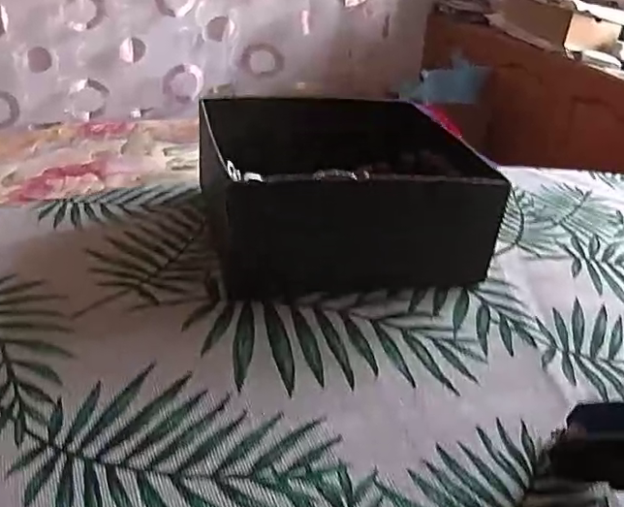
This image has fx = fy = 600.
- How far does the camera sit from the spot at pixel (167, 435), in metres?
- 0.187 metres
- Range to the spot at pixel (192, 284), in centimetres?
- 26.7 centimetres
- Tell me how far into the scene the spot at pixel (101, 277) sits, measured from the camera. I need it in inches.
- 10.6 inches
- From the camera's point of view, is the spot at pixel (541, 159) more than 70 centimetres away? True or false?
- true
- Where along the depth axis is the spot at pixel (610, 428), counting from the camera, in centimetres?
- 17.9 centimetres
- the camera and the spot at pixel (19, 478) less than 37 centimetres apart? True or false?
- true
